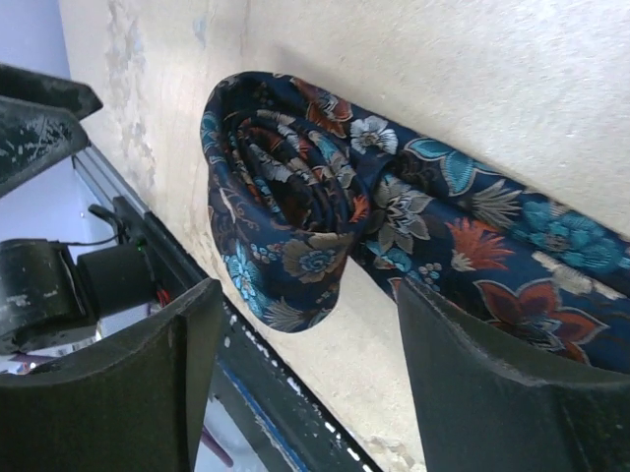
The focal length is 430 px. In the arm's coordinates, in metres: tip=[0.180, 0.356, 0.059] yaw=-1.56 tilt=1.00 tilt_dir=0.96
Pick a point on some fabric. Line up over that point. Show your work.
Fabric: pixel (336, 186)
Spot straight below the gripper: (309, 286)
Offset right in the image ≈ -0.018 m, after correcting for the viewing angle (in raw pixels, the point is right of the landing spot)
Offset up in the image ≈ 0.028 m
Image right, in the arm's axes = (cos(yaw), sin(yaw)) = (cos(-1.56), sin(-1.56)) = (0.011, -1.000)
Image up, in the arm's axes = (-sin(yaw), cos(yaw)) = (1.000, 0.011)
Move = offset right * image right + offset up * image up = -0.018 * (0.011, -1.000) + 0.028 * (1.000, 0.011) = (0.028, 0.018) m
New position = tip + move = (0.180, 0.356) + (0.028, 0.018) = (0.208, 0.374) m
Length of the move = sqrt(0.028^2 + 0.018^2) = 0.033 m
Lined up before moving (within 0.02 m)? 0.033 >= 0.02, so no
